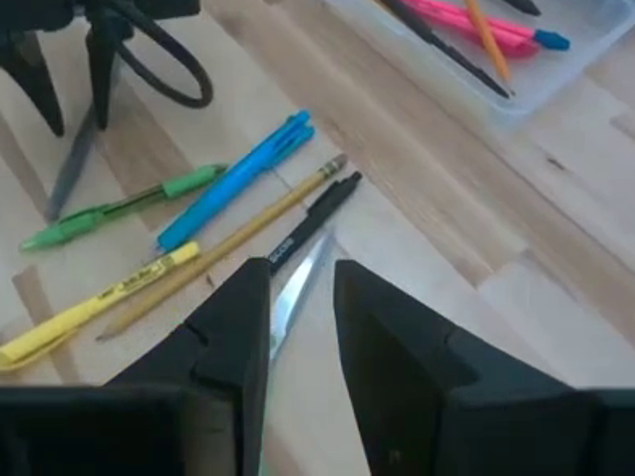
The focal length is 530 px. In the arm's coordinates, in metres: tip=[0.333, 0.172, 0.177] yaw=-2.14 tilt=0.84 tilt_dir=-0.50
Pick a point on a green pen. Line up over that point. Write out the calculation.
Green pen: at (94, 217)
Spot straight below the gripper: (297, 388)
Error right in the image ≈ -0.127 m
Error up in the image ≈ 0.104 m
Image right, in the arm's axes = (cos(yaw), sin(yaw)) = (cos(-2.14), sin(-2.14)) = (-0.539, -0.842)
Image up, in the arm's axes = (-sin(yaw), cos(yaw)) = (0.842, -0.539)
Move = error right * image right + error up * image up = -0.127 * (-0.539, -0.842) + 0.104 * (0.842, -0.539) = (0.156, 0.051) m
New position = tip + move = (0.333, 0.172) + (0.156, 0.051) = (0.489, 0.223) m
Distance to move = sqrt(0.156^2 + 0.051^2) = 0.164 m
Lined up already (within 0.02 m)? 0.164 >= 0.02, so no
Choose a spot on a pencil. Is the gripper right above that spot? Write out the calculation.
Pencil: at (180, 276)
Spot straight below the gripper: (297, 388)
Error right in the image ≈ -0.068 m
Error up in the image ≈ 0.064 m
Image right, in the arm's axes = (cos(yaw), sin(yaw)) = (cos(-2.14), sin(-2.14)) = (-0.539, -0.842)
Image up, in the arm's axes = (-sin(yaw), cos(yaw)) = (0.842, -0.539)
Move = error right * image right + error up * image up = -0.068 * (-0.539, -0.842) + 0.064 * (0.842, -0.539) = (0.091, 0.023) m
New position = tip + move = (0.333, 0.172) + (0.091, 0.023) = (0.424, 0.195) m
Distance to move = sqrt(0.091^2 + 0.023^2) = 0.094 m
Lined up (within 0.02 m)? 0.094 >= 0.02, so no
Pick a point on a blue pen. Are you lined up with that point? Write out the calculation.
Blue pen: at (291, 136)
Spot straight below the gripper: (297, 388)
Error right in the image ≈ 0.001 m
Error up in the image ≈ 0.158 m
Image right, in the arm's axes = (cos(yaw), sin(yaw)) = (cos(-2.14), sin(-2.14)) = (-0.539, -0.842)
Image up, in the arm's axes = (-sin(yaw), cos(yaw)) = (0.842, -0.539)
Move = error right * image right + error up * image up = 0.001 * (-0.539, -0.842) + 0.158 * (0.842, -0.539) = (0.132, -0.086) m
New position = tip + move = (0.333, 0.172) + (0.132, -0.086) = (0.465, 0.086) m
Distance to move = sqrt(0.132^2 + (-0.086)^2) = 0.158 m
Lined up (within 0.02 m)? 0.158 >= 0.02, so no
